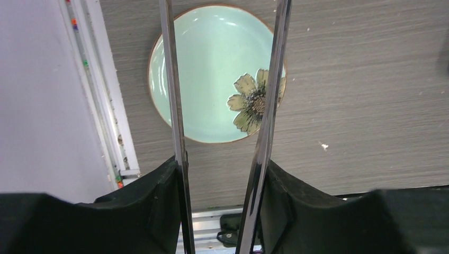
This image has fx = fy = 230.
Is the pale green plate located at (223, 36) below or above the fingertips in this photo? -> In the photo, the pale green plate located at (223, 36) is above the fingertips.
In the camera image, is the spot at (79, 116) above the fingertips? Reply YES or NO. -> YES.
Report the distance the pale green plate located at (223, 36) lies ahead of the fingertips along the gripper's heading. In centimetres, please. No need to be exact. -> The pale green plate located at (223, 36): 22cm.
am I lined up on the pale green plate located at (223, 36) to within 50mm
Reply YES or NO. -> YES
